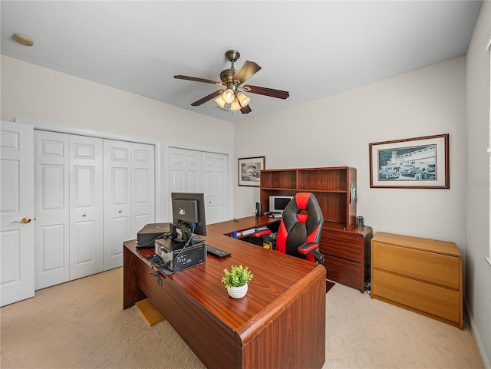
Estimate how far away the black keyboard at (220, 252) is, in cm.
172.1
